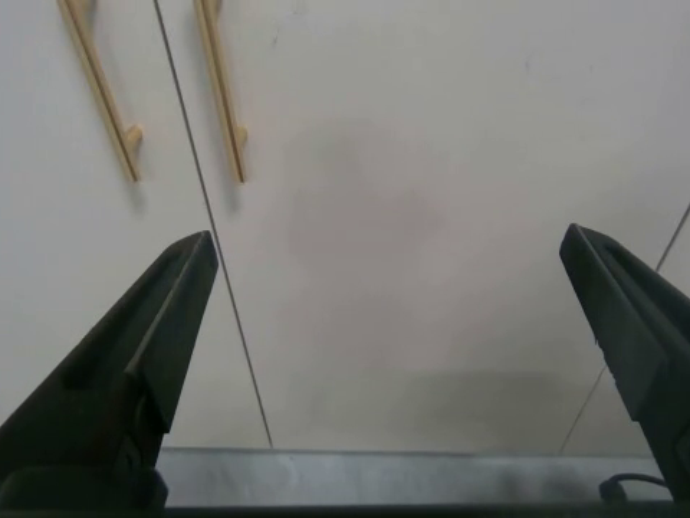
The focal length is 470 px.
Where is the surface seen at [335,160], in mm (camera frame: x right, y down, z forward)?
(-7, -73, 351)

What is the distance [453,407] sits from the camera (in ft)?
1.885

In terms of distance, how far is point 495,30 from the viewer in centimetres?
28.8

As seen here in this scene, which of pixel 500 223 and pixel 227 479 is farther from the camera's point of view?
pixel 227 479

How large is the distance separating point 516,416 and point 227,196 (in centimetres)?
44.8

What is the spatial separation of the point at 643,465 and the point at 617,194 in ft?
1.956

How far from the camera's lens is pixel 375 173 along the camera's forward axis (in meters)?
0.358

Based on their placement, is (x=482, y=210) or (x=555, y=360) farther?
(x=555, y=360)

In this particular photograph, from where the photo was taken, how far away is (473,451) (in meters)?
0.648

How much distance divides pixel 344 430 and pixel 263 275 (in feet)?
0.968

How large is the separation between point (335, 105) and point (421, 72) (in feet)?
0.201

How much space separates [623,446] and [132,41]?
73.1 cm

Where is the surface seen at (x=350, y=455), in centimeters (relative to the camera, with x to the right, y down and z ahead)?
(0.7, 32.8, 78.3)

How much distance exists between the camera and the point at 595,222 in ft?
1.250

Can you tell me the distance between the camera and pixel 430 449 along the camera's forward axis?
0.650 m

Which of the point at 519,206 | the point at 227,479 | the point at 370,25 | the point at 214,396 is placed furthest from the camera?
the point at 227,479

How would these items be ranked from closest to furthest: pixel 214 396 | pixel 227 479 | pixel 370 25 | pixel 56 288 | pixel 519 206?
pixel 370 25 < pixel 519 206 < pixel 56 288 < pixel 214 396 < pixel 227 479

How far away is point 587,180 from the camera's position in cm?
35.6

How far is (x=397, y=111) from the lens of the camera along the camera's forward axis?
32.5 centimetres

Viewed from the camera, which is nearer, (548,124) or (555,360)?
(548,124)

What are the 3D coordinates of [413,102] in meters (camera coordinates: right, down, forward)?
(0.046, -0.106, 0.320)

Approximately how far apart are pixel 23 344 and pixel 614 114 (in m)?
0.604

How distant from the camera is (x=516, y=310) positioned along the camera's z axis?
0.454 meters
